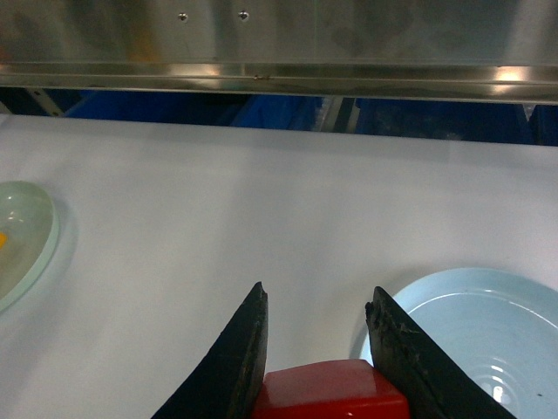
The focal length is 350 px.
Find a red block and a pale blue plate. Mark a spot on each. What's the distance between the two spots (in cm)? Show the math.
Red block: pixel (330, 388), depth ~ 7.8 cm
Pale blue plate: pixel (488, 322), depth ~ 26.4 cm
Difference in the image plane ~ 15.0 cm
Depth difference = 26.4 - 7.8 = 18.6 cm
Distance = sqrt(difference in the image plane**2 + depth difference**2) = sqrt(15.0**2 + 18.6**2) = 23.9 cm
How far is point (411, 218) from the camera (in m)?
0.331
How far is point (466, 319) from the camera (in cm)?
26.8
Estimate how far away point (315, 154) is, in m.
0.398
